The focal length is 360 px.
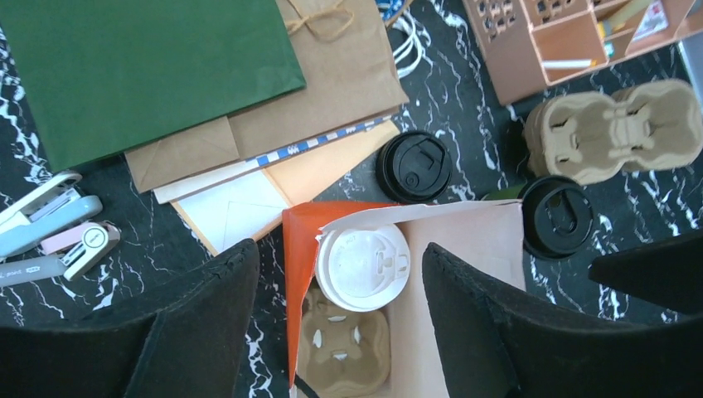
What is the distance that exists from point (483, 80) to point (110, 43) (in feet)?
1.431

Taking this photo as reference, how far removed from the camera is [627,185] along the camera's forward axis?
50.4 cm

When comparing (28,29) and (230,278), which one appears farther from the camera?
(28,29)

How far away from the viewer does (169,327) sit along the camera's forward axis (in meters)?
0.072

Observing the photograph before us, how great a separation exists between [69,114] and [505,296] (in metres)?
0.425

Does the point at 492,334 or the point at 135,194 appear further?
the point at 135,194

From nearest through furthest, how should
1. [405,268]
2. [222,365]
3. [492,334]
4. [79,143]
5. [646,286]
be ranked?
[492,334], [222,365], [646,286], [405,268], [79,143]

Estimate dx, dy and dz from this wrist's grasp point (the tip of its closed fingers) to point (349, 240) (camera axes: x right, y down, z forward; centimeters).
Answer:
(0.6, 1.5, 15.8)

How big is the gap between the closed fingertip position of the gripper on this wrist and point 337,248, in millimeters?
157

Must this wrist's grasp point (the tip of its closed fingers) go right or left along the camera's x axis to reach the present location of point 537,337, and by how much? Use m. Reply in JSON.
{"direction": "right", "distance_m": 0.035}

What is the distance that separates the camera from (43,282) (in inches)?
15.20

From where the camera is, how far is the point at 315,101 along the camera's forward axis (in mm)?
389

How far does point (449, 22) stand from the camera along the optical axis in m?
0.464

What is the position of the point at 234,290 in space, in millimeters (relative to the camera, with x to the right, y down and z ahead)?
(-35, 28, 114)

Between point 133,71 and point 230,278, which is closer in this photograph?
point 230,278

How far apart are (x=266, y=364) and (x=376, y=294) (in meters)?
0.197

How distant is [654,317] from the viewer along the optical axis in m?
0.509

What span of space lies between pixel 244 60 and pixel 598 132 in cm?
42.3

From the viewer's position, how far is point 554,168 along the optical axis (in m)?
0.408

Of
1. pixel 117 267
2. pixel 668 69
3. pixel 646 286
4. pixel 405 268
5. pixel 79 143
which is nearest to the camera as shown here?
pixel 646 286

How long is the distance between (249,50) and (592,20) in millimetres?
379

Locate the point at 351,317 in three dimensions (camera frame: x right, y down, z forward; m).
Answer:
(0.008, 0.140, 0.435)

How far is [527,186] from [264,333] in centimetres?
33.5

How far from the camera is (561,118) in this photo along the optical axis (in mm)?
435

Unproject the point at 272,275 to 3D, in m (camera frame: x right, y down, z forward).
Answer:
(-0.086, 0.087, 0.426)

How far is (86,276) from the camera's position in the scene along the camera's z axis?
1.290 ft

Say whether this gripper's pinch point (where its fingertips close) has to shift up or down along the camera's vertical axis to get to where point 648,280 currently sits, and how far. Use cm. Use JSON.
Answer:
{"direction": "down", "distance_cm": 2.1}
